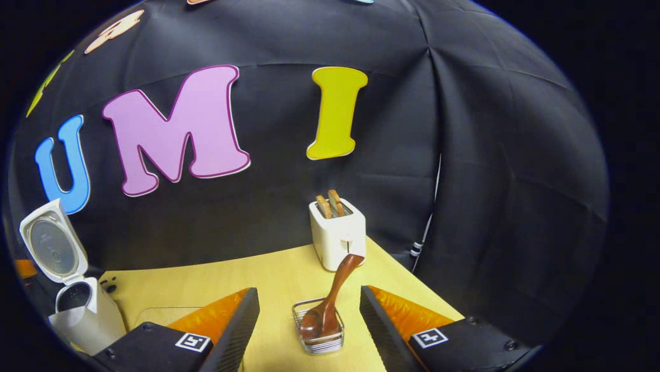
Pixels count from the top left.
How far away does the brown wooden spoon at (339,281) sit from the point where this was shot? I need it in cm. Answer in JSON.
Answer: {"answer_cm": 29}
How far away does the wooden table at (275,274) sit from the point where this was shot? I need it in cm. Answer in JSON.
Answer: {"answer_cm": 50}
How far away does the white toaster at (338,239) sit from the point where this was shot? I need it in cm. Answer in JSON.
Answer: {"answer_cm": 48}
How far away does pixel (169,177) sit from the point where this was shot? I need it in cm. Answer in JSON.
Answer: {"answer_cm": 37}
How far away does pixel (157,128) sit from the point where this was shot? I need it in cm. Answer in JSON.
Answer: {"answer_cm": 32}
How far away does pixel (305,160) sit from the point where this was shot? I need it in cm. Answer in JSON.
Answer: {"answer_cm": 55}
